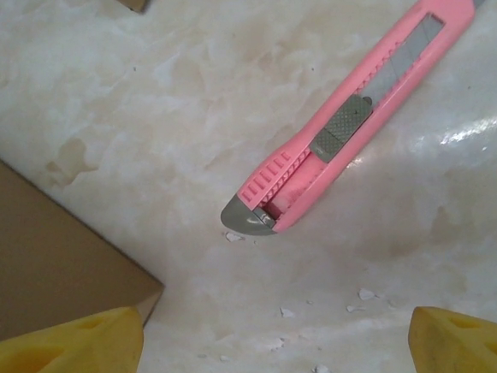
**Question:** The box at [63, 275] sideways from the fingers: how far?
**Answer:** Left: 4.3 in

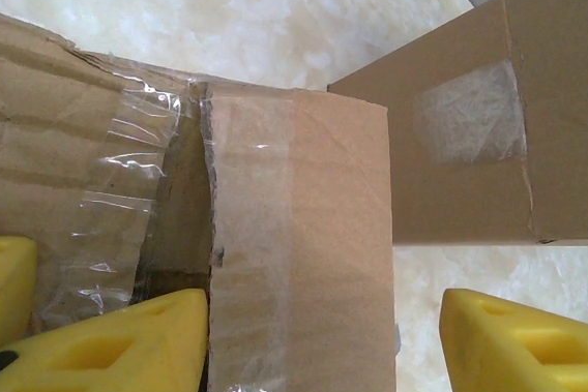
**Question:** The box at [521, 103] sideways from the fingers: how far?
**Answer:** Right: 3.7 in

